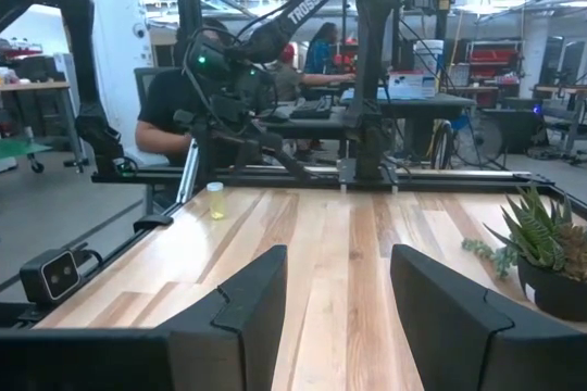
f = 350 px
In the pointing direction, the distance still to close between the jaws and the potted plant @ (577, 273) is 20.1 centimetres.
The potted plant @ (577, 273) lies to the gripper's right.
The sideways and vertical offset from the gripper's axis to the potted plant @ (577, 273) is 25.5 centimetres right and 13.4 centimetres down.
